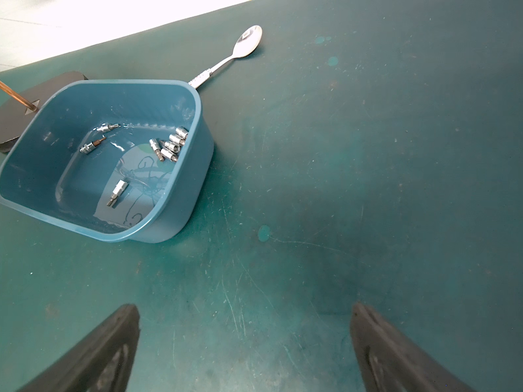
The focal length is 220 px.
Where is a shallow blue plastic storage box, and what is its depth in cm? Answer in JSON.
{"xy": [54, 183], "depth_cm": 30.4}
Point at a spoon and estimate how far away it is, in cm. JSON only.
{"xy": [248, 41], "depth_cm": 32.6}
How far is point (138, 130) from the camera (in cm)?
32.1
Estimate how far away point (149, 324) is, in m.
0.21
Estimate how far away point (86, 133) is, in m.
0.34
